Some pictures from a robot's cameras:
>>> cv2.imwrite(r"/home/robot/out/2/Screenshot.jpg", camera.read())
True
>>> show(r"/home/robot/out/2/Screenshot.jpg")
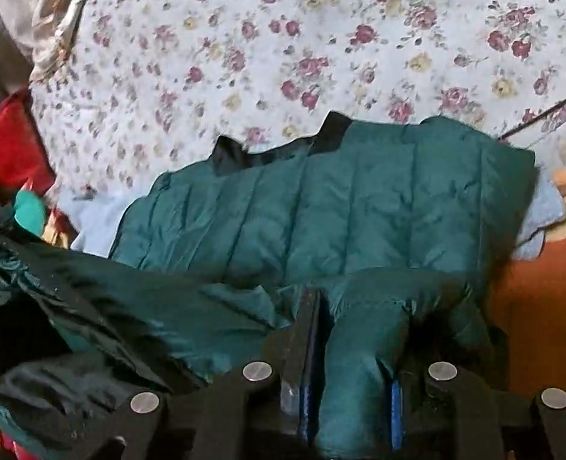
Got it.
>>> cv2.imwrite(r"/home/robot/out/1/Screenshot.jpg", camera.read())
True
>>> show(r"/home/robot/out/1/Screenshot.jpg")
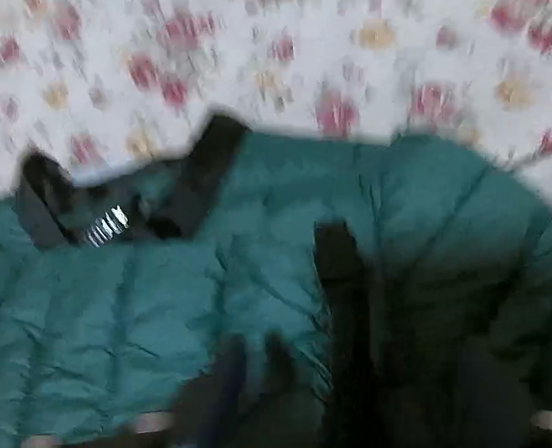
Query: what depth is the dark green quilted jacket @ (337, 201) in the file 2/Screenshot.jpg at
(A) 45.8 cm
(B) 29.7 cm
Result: B
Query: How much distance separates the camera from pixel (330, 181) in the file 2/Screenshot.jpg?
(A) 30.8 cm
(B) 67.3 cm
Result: A
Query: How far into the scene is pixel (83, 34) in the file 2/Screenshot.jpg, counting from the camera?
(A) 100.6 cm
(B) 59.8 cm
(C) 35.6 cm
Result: B
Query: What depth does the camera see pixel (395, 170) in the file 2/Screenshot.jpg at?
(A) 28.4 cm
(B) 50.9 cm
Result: A
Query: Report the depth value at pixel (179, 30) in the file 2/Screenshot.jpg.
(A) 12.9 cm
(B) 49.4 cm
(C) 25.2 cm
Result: B
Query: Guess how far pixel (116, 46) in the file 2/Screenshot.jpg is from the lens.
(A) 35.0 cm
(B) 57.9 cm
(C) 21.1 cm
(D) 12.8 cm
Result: B
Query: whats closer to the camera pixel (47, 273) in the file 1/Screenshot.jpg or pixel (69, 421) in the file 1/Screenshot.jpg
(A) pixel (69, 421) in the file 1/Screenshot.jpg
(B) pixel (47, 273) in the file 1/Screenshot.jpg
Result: A
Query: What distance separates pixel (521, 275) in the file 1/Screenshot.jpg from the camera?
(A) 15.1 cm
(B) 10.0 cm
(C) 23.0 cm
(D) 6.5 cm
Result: A
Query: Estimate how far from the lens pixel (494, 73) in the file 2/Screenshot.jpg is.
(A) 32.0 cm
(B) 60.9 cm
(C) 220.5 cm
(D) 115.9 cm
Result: A
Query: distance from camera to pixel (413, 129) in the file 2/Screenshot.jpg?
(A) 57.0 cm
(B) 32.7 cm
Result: B
